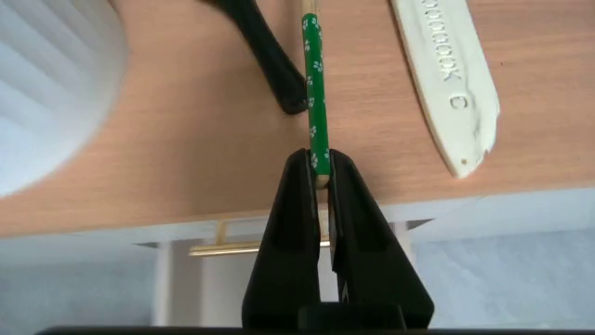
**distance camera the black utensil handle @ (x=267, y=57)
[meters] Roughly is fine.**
0.20

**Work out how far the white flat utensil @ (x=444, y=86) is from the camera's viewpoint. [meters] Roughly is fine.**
0.19

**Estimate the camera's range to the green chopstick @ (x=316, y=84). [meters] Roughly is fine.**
0.13

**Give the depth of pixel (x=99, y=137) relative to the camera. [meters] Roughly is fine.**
0.20

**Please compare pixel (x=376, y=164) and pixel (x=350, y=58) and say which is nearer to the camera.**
pixel (x=376, y=164)

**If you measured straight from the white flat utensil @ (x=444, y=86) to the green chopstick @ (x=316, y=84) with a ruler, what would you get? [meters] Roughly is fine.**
0.10

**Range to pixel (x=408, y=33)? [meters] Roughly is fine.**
0.20

